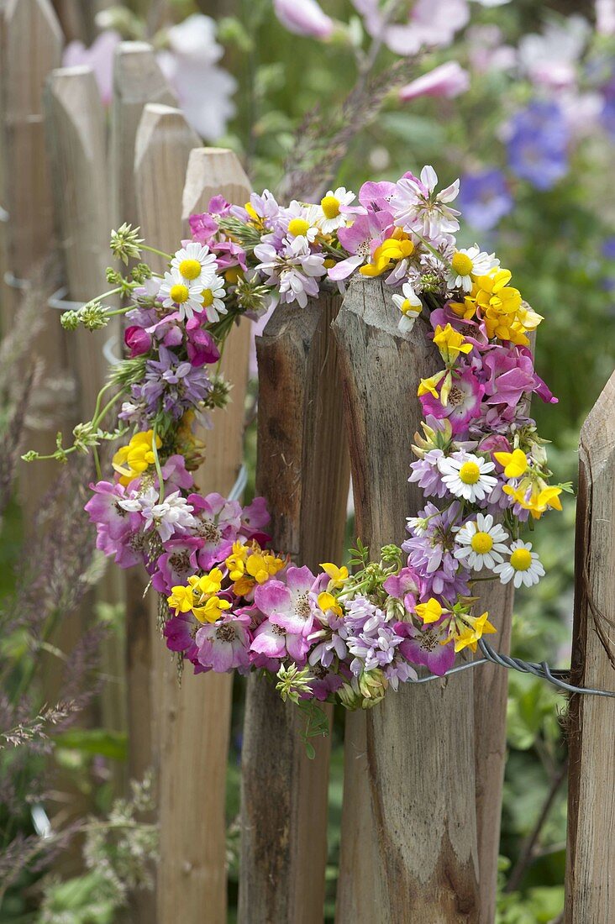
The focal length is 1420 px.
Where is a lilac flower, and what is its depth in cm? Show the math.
Location: (436, 552)
Edge pixels: (428, 502), (446, 598)
Apparent size = √((446 - 428)² + (598 - 502)²) = 98 px
Real size ≈ 4.6 cm
Depth = focal length × real size / apparent size = 1420 × 4.6 / 98 = 66.7 cm
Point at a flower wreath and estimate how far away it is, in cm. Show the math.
Location: (447, 465)
Edge pixels: (302, 203), (336, 699)
Apparent size = √((336 - 302)² + (699 - 203)²) = 497 px
Real size ≈ 24.3 cm
Depth = focal length × real size / apparent size = 1420 × 24.3 / 497 = 69.4 cm
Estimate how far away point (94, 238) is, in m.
1.063
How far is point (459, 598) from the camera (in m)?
0.679
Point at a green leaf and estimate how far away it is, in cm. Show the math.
Location: (94, 742)
Edge pixels: (54, 736), (126, 747)
Apparent size = √((126 - 54)² + (747 - 736)²) = 73 px
Real size ≈ 5.5 cm
Depth = focal length × real size / apparent size = 1420 × 5.5 / 73 = 107.0 cm
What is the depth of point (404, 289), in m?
0.675
